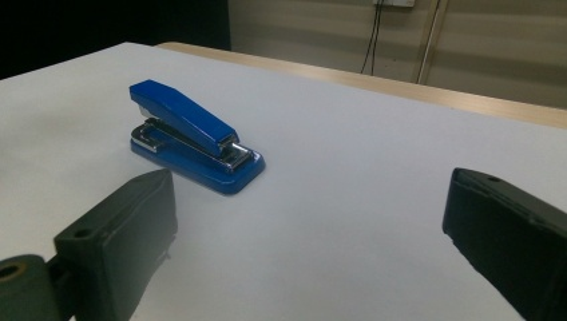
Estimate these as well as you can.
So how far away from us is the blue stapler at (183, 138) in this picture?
about 24.8 cm
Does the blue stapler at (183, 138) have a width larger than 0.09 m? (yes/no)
no
